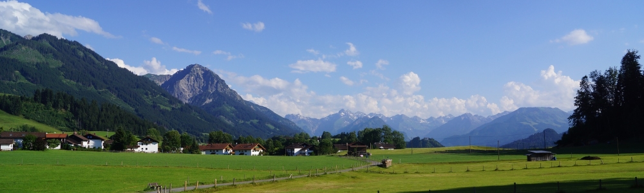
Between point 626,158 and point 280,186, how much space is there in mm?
66189

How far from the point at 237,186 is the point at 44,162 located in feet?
161

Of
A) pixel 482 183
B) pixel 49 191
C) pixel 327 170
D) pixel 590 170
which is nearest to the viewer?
pixel 49 191

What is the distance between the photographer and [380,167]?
79.1 m

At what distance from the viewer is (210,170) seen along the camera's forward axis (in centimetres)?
6481

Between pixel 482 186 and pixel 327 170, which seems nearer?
pixel 482 186

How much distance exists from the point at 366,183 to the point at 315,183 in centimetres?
655

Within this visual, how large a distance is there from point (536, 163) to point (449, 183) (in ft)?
130

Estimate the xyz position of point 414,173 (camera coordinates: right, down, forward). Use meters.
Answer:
(14.92, 12.43, 65.06)

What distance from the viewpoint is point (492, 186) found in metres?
38.9

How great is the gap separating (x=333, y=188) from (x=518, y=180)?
20.6 metres

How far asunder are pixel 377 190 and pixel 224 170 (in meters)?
35.0

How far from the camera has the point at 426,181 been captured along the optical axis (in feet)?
160

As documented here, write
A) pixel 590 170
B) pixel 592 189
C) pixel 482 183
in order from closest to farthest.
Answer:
pixel 592 189 → pixel 482 183 → pixel 590 170

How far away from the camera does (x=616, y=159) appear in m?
71.9

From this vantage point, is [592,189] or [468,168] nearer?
[592,189]

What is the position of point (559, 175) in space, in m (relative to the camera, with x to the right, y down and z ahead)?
(29.20, 9.68, 49.44)

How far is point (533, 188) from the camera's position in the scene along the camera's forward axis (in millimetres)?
34281

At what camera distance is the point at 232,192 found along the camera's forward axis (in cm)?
4069

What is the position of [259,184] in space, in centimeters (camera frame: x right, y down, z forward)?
(-721, 1020, 4675)

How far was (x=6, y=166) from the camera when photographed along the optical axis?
60844mm

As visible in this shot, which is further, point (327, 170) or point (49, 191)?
point (327, 170)

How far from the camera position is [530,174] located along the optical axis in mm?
54125
